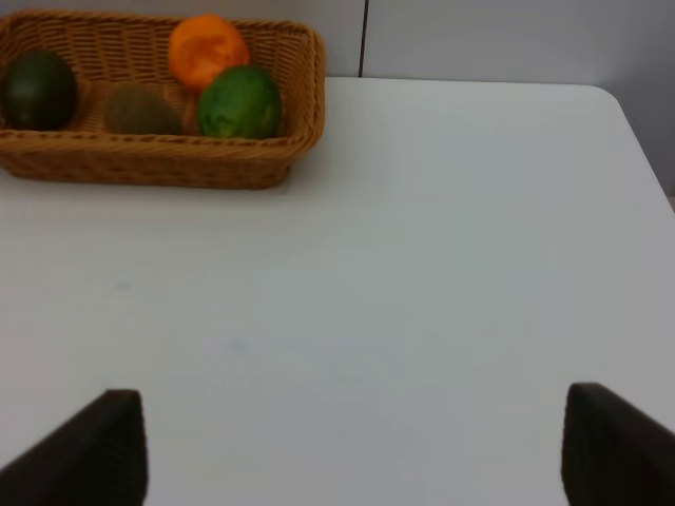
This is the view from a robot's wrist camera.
Pick the farther one: the spot at pixel (338, 99) or the spot at pixel (214, 442).
Answer:
Farther: the spot at pixel (338, 99)
Report the depth value at the spot at pixel (79, 117).
Answer:
58.8cm, roughly.
What's the straight distance from the spot at pixel (214, 442) over to the spot at pixel (79, 117)?
Answer:
Close to 34.8cm.
How far is it from the spot at pixel (338, 99) over to the spot at pixel (17, 319)?
Answer:
Best guess: 35.4cm.
Please tell me the depth of the spot at pixel (150, 461) as seen from the camera.
Answer:
It's about 38.3cm away.
Range to the spot at pixel (361, 388)?
Answer:
It's roughly 42.2cm from the lens.
Please tell me the depth of the spot at pixel (594, 351) as seen from the camera.
Answer:
I'd say 45.1cm.
How far would I have to move to get from the spot at pixel (594, 351) to the spot at pixel (361, 388) in a straight line?
Answer:
Best guess: 16.7cm.
